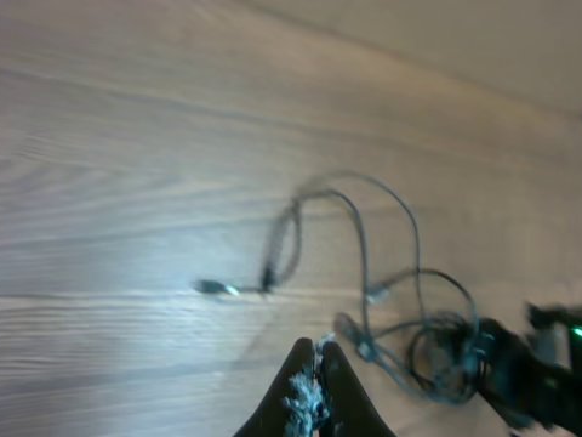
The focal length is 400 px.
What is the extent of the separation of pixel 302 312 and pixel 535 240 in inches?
18.90

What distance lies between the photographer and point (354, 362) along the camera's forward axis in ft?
1.531

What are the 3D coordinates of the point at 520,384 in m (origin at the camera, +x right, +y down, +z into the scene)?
(0.248, 0.179, 0.404)

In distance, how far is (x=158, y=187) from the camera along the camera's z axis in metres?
0.422

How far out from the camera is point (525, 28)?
1.892 ft

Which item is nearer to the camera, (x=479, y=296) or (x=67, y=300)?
(x=67, y=300)

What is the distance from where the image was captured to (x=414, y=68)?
0.640m

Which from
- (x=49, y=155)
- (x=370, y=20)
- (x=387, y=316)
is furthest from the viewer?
(x=370, y=20)

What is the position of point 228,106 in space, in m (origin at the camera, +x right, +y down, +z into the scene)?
(-0.074, -0.134, 0.480)

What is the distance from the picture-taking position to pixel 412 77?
0.634 m

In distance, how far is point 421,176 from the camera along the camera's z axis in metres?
0.587

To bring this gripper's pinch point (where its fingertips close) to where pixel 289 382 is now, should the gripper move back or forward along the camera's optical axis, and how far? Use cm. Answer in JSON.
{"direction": "back", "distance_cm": 2.5}

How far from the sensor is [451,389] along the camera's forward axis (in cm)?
51.5

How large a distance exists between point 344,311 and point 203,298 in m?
0.171

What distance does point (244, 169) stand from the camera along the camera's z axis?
468 millimetres

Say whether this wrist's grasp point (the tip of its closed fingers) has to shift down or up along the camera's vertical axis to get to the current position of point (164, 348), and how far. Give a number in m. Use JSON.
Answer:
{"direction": "down", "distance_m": 0.091}

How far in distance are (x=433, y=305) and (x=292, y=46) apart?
0.408 m

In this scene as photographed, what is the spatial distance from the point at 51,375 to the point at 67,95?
26.3 cm

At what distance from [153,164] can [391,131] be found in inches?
13.43

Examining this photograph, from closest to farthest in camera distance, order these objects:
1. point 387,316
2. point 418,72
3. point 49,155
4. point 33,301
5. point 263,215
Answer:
1. point 33,301
2. point 49,155
3. point 263,215
4. point 387,316
5. point 418,72

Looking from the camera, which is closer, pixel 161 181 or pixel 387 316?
pixel 161 181

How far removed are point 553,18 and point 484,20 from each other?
10.6cm

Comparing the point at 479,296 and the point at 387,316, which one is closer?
the point at 387,316

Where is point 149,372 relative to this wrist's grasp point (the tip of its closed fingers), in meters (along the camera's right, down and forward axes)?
(-0.138, 0.110, 0.283)

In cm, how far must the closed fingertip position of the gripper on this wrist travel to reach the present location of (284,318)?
35.8

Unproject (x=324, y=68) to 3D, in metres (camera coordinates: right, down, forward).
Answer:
(0.048, -0.213, 0.558)

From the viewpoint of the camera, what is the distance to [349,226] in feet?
1.675
